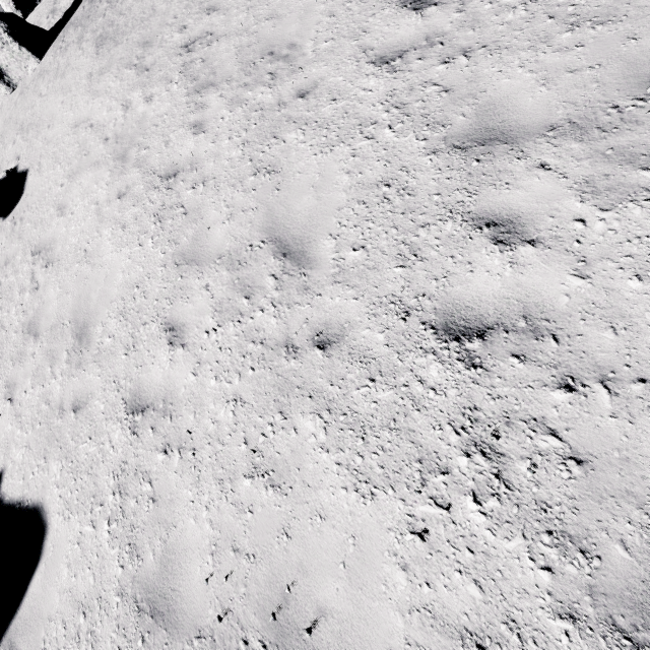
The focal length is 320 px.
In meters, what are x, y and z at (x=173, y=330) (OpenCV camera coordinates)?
(-2.12, 0.08, 4.54)

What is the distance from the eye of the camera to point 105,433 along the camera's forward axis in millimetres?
4469

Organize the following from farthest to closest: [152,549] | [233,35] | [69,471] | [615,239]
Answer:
[233,35] > [69,471] > [152,549] > [615,239]

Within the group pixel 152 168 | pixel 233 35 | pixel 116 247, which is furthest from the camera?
pixel 233 35

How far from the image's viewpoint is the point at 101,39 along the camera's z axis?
1084cm

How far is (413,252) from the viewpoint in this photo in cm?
340

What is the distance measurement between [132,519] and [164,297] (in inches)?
114

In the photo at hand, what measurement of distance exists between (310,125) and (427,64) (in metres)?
1.71

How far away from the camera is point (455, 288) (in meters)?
3.09

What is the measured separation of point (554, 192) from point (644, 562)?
290cm

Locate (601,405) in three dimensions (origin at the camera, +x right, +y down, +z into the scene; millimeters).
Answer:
(2014, 588, 2365)

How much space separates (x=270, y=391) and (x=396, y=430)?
1411 millimetres

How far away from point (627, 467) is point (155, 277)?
19.0ft

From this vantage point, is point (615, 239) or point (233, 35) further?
point (233, 35)

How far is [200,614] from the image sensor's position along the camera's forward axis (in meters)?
3.07

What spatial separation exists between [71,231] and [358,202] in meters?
6.63

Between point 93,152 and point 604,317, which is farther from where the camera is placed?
point 93,152

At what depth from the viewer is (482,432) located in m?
2.60

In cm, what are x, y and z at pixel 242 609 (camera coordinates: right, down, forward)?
(-74, 256, 292)

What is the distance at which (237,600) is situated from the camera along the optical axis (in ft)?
9.74

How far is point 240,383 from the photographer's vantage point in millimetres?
3750

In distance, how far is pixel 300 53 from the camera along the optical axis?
5586 millimetres
